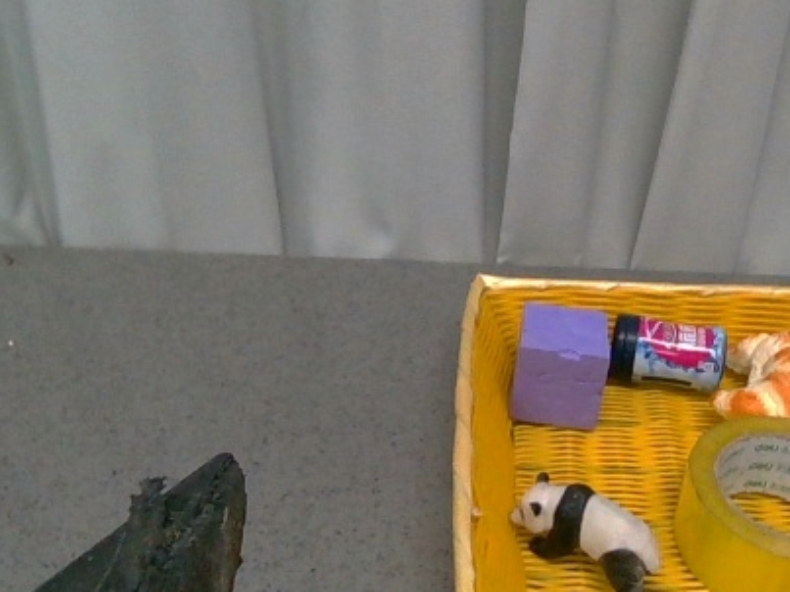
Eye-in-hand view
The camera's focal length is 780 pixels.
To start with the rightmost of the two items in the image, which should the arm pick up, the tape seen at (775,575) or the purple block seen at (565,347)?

the tape

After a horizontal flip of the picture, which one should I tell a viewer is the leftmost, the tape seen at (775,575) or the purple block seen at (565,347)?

the tape

